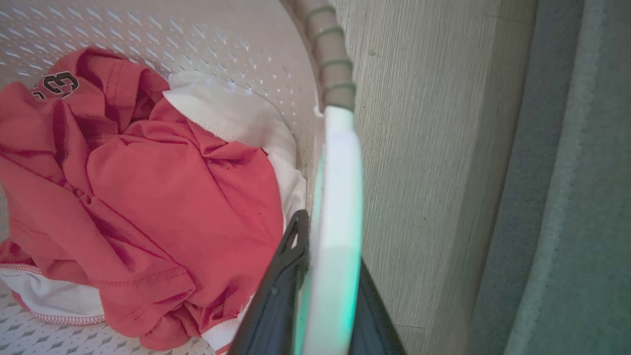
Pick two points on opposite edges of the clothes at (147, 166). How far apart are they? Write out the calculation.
Real size: about 17.7 cm
Edge pixels: (106, 322), (172, 74)
Size in pixels = sqrt((172 - 106)^2 + (322 - 74)^2) = 257 px
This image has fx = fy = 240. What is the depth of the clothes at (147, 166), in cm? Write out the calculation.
Distance = focal length * real size / size in pixels = 240 * 17.7 / 257 = 16.5 cm
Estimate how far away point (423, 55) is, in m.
0.223
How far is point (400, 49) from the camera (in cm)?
22.4
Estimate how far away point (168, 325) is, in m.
0.162
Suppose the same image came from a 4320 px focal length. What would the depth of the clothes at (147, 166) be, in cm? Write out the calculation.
Distance = focal length * real size / size in pixels = 4320 * 17.7 / 257 = 297.5 cm
